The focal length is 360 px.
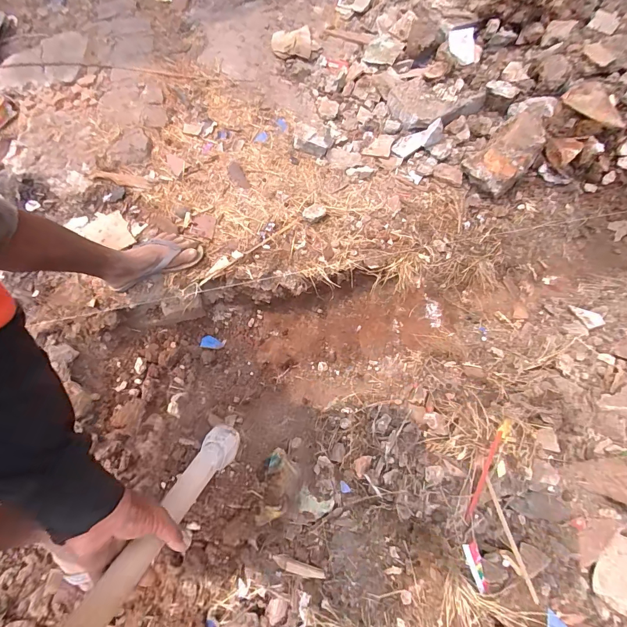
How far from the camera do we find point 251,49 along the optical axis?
1522 millimetres

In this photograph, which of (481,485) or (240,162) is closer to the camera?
(481,485)

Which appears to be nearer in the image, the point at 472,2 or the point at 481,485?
the point at 481,485

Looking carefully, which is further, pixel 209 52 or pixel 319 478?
pixel 209 52

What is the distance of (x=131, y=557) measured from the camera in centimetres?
42.6

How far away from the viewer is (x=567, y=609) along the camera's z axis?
59.1cm

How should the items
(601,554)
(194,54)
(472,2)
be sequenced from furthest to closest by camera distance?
(194,54), (472,2), (601,554)

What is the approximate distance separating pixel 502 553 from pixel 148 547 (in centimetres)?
59.6

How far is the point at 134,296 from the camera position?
3.431 ft

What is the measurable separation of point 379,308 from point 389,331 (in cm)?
8.6

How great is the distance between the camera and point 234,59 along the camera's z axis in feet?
4.98

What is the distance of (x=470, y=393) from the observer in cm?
80.3

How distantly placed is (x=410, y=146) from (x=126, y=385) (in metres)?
1.19

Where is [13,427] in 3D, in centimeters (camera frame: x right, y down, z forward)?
(-26.1, 9.9, 31.5)

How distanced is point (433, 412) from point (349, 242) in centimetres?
56.9

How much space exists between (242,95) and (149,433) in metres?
1.20

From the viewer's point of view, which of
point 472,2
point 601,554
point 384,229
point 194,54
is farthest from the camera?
point 194,54

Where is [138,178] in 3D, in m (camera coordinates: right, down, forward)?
(-0.587, -0.450, 1.209)

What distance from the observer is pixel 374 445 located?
0.79m

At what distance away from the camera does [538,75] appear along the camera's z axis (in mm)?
1183

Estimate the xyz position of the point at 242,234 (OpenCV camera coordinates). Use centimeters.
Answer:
(-21.9, -24.4, 111.2)

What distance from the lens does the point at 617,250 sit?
1.17 meters

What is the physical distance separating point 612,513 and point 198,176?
1363 millimetres
